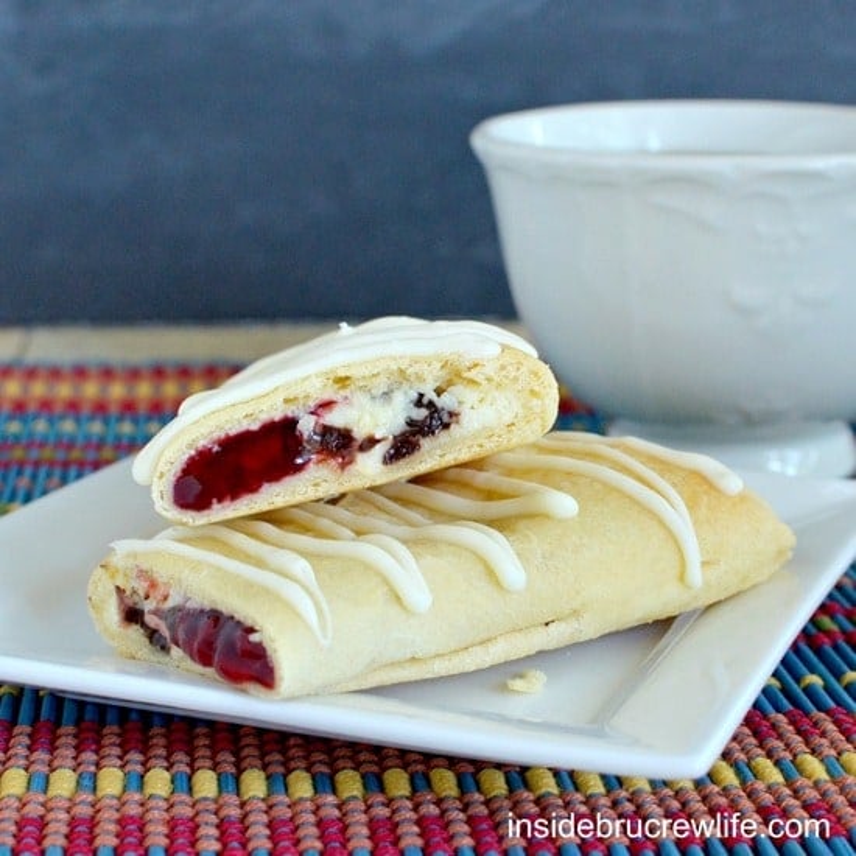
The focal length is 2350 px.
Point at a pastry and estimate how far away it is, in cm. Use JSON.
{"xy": [444, 570], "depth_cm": 38.9}
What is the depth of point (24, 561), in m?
0.429
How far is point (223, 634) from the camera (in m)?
0.372
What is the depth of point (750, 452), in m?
0.509
